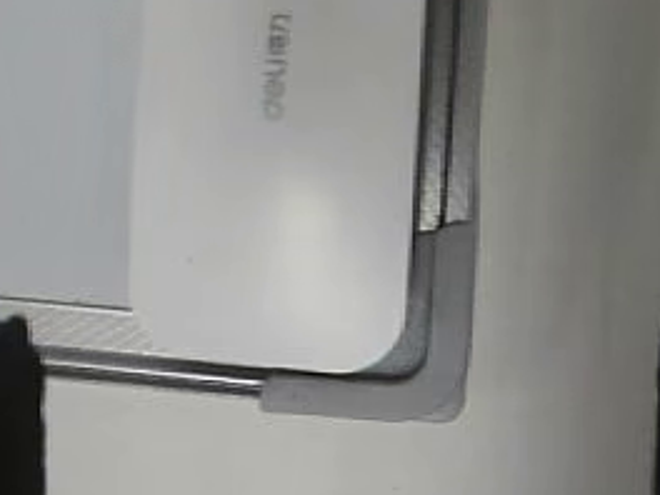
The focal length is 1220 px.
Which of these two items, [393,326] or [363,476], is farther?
[363,476]

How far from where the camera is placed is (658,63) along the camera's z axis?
28.9 centimetres

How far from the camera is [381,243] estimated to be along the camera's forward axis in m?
0.271

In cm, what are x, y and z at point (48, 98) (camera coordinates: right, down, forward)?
(-6.8, -3.6, 29.6)

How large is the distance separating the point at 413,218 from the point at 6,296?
10.2cm

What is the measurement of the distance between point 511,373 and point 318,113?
82 mm

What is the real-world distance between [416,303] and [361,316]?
0.022m

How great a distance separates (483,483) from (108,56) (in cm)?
13.8

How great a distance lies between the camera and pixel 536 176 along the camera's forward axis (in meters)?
0.294

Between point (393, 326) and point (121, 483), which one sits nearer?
point (393, 326)

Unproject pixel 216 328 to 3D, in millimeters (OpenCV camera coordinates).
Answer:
(-25, 18, 277)

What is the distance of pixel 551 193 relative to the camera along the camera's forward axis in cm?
29.5

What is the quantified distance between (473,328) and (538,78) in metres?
0.063

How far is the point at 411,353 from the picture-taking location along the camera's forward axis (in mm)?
291

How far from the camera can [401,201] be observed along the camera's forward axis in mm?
270

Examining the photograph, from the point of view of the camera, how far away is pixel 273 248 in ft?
0.898

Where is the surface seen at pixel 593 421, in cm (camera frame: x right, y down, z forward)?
(6.4, 4.2, 30.0)

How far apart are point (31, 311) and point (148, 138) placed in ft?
0.188

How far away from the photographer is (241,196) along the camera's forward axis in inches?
10.77

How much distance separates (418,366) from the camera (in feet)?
0.954
